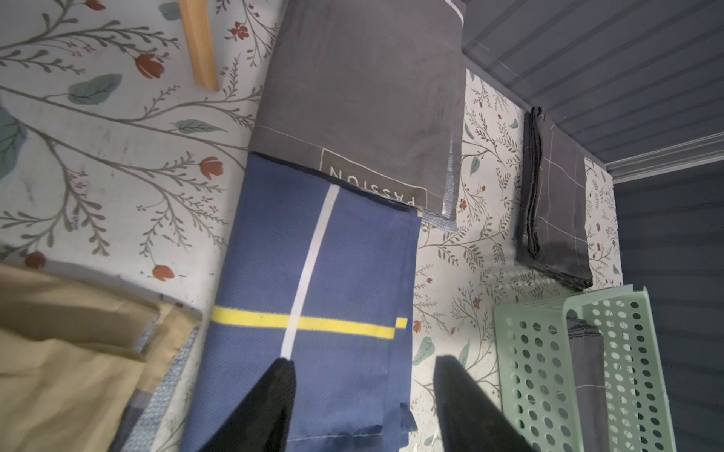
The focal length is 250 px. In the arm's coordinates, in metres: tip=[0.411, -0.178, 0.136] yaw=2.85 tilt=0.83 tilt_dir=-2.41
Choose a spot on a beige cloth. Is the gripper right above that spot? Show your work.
Beige cloth: pixel (74, 371)
Where the gripper would land: (289, 327)
Gap right in the picture ≈ -0.105 m
Gap up in the picture ≈ -0.009 m
Picture right, in the arm's axes = (cos(yaw), sin(yaw)) = (cos(2.85), sin(2.85)) = (-0.958, 0.287)
Picture up, in the arm's axes = (-sin(yaw), cos(yaw)) = (-0.287, -0.958)
Move = gap right × picture right + gap up × picture up = -0.105 × (-0.958, 0.287) + (-0.009) × (-0.287, -0.958) = (0.103, -0.022) m
Target = tip + move = (0.411, -0.178) + (0.103, -0.022) = (0.514, -0.200) m
Length of the move = √(0.103² + (-0.022)²) = 0.105 m
Lined up (within 0.02 m)? 0.105 ≥ 0.02, so no
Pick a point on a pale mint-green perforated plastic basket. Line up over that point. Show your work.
Pale mint-green perforated plastic basket: pixel (534, 349)
Where the gripper would land: (289, 327)
Gap right in the picture ≈ 0.253 m
Gap up in the picture ≈ -0.036 m
Picture right, in the arm's axes = (cos(yaw), sin(yaw)) = (cos(2.85), sin(2.85)) = (-0.958, 0.287)
Picture up, in the arm's axes = (-sin(yaw), cos(yaw)) = (-0.287, -0.958)
Move = gap right × picture right + gap up × picture up = 0.253 × (-0.958, 0.287) + (-0.036) × (-0.287, -0.958) = (-0.232, 0.107) m
Target = tip + move = (0.411, -0.178) + (-0.232, 0.107) = (0.179, -0.071) m
Length of the move = √((-0.232)² + 0.107²) = 0.255 m
Lined up to begin with (within 0.02 m)? 0.255 ≥ 0.02, so no
